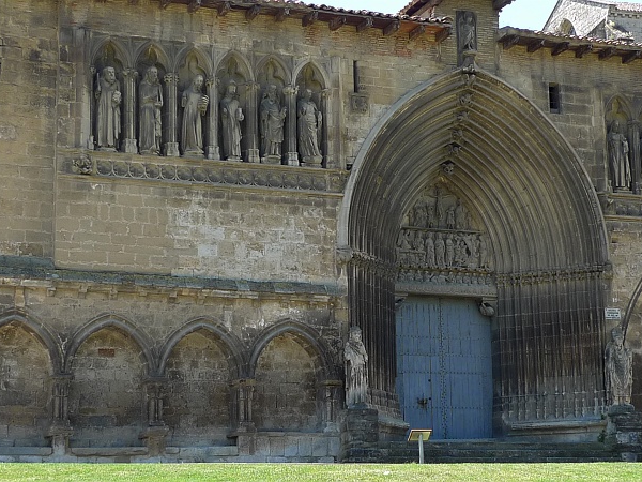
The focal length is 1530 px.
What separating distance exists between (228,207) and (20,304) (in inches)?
138

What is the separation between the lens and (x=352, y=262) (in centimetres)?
2368

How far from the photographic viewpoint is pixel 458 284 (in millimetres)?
26023

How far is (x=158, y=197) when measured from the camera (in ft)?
74.9

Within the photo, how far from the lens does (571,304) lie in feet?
82.9

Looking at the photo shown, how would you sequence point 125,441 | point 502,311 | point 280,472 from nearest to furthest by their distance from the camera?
point 280,472 < point 125,441 < point 502,311

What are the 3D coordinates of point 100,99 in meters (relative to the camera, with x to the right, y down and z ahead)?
(-3.28, -2.10, 22.77)

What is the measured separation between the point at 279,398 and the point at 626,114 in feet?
26.1

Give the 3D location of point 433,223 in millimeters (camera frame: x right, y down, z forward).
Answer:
(1930, -302, 26140)

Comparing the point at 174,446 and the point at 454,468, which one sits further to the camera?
the point at 174,446

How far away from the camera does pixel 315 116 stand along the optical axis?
2397 centimetres

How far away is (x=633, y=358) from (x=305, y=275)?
5.94 m

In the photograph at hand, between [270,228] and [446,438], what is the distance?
16.5ft

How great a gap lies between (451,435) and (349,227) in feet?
14.1

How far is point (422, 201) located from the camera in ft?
85.8

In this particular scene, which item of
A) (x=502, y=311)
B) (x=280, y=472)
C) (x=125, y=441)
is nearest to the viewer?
(x=280, y=472)

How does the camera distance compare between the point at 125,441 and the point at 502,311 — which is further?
the point at 502,311

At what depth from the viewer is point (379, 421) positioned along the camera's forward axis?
2319 centimetres

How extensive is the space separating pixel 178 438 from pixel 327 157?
4.96m

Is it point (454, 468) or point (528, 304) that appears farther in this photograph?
point (528, 304)

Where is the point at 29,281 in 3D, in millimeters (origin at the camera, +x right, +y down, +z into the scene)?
(-4121, 567, 21722)

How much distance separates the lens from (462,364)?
26.0m

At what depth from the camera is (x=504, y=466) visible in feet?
62.0
